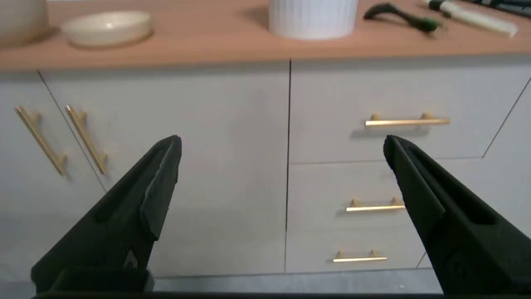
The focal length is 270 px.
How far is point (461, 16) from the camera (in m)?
0.409
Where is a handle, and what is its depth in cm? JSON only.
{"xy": [30, 120], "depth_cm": 39.4}
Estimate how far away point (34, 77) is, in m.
0.362
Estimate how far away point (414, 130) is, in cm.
42.8
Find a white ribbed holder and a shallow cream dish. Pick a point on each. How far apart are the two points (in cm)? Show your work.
White ribbed holder: at (303, 19), depth ≈ 33.8 cm
Shallow cream dish: at (93, 34), depth ≈ 33.7 cm
Difference across the image ≈ 26.3 cm
Depth difference = 33.8 − 33.7 = 0.1 cm
Distance = √(difference across the image² + depth difference²) = √(26.3² + 0.1²) = 26.3 cm
